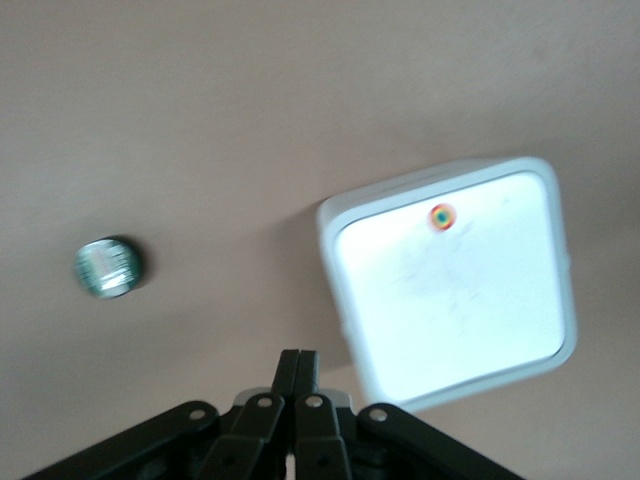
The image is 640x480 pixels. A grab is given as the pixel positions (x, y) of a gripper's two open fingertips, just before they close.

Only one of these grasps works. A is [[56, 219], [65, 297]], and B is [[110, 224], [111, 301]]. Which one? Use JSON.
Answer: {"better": "B", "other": "misses"}

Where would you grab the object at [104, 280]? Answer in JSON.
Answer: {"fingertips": [[87, 230], [139, 297]]}

